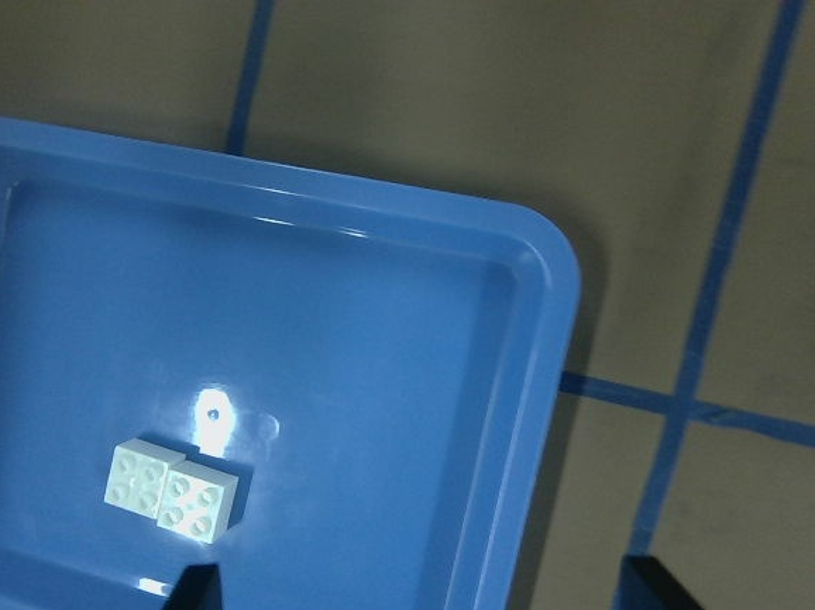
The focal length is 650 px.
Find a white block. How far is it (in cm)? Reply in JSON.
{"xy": [141, 464], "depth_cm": 33.4}
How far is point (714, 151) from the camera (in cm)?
29.3
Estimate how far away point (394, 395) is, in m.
0.327
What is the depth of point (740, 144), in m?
0.290
